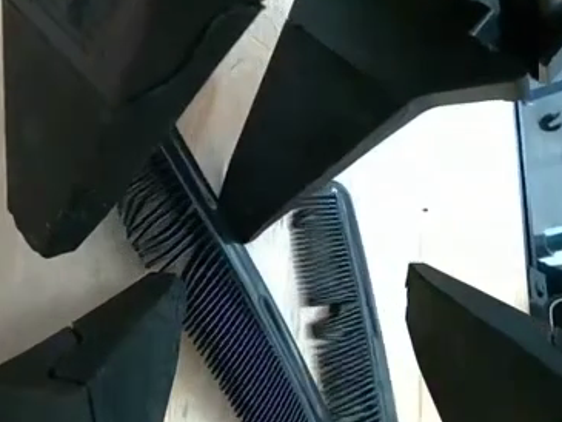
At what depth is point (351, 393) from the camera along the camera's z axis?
137 millimetres

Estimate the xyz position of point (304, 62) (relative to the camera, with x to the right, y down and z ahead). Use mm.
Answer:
(5, -32, 105)

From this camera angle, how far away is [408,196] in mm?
195

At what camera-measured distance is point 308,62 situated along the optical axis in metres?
0.105

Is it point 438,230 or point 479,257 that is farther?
point 479,257

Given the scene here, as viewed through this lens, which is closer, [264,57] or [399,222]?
[264,57]

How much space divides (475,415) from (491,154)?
0.710 feet

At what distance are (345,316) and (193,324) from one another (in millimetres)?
50

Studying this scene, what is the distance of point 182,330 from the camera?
0.102 meters

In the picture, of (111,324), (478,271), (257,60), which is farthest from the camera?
(478,271)

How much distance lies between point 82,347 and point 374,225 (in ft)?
0.400

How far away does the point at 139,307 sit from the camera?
0.268ft

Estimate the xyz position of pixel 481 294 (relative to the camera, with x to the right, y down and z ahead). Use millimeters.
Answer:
(36, 15, 92)

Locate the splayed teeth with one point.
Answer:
(140,213)

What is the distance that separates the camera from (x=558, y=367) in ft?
0.218

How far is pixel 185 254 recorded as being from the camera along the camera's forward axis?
0.348 feet

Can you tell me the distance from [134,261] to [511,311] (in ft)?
0.231

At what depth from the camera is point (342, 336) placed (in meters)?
0.140
